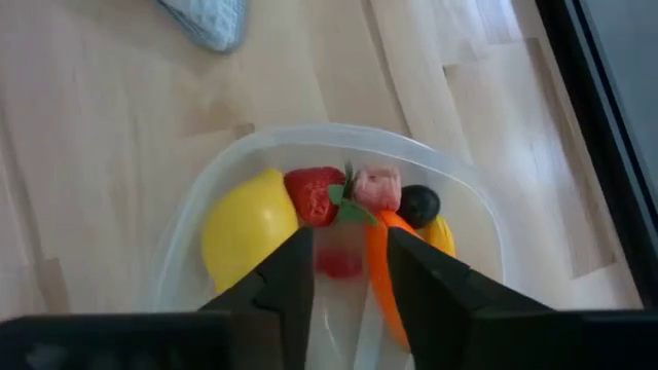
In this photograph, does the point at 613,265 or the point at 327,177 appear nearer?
the point at 327,177

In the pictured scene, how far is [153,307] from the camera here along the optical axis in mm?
169

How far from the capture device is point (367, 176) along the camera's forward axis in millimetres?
171

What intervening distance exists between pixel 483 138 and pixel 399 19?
0.098m

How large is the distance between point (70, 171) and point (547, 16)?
32.7 cm

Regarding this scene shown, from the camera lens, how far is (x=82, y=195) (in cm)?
16.9

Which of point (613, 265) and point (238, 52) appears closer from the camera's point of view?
point (238, 52)

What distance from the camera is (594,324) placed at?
0.036m

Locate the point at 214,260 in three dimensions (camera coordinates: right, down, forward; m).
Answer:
(-0.047, 0.032, 0.141)

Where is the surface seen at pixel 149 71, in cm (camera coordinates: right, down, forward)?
(-9.8, -6.3, 18.4)

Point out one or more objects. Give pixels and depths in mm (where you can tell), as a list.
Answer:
- clear round bowl [329,226]
- yellow lemon [248,220]: 143 mm
- red strawberry [314,195]: 161 mm
- orange carrot [381,261]

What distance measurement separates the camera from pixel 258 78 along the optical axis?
0.646 ft

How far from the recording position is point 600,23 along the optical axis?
0.792 ft

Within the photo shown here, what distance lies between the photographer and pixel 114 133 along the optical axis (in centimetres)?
17.6

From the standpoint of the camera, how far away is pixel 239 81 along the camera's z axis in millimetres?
194

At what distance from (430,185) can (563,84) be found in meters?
0.138

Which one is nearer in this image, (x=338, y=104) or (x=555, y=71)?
(x=338, y=104)

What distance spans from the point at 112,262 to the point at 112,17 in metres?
0.133
